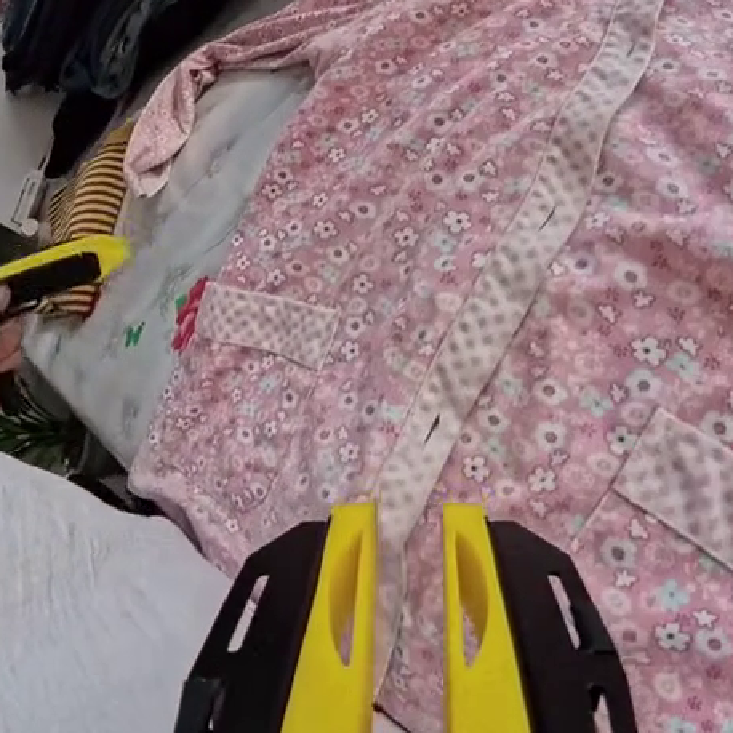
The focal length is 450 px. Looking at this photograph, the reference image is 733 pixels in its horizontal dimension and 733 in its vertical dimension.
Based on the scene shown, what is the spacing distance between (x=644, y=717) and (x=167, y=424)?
1.209 ft

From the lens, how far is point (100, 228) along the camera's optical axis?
0.58 metres

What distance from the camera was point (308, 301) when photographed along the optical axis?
28.8cm

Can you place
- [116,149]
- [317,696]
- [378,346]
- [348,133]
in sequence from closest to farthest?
[317,696] < [378,346] < [348,133] < [116,149]

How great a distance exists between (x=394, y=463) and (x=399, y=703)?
0.12 meters

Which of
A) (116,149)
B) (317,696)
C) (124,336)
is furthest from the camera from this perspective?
(116,149)

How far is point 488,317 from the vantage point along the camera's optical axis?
206mm

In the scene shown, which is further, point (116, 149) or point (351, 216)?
point (116, 149)

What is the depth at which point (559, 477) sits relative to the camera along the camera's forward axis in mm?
167

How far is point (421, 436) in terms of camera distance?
0.688 feet

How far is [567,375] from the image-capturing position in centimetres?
17.9

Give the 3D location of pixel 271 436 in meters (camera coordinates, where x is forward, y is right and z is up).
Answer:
(0.274, -0.059, -0.041)

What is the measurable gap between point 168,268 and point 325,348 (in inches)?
10.54

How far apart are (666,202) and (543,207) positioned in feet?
0.18

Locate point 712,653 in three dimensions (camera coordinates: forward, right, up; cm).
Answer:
(10.8, 12.8, -9.1)

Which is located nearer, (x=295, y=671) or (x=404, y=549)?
(x=295, y=671)

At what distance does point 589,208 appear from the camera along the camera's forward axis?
18.7cm

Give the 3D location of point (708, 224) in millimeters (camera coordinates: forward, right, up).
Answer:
(152, 133, 68)

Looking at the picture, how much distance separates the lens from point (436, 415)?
209 mm

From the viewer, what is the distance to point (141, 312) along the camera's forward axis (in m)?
0.46

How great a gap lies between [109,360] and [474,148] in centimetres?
44.4

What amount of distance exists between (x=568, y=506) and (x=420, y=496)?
0.07 m

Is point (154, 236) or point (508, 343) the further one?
point (154, 236)
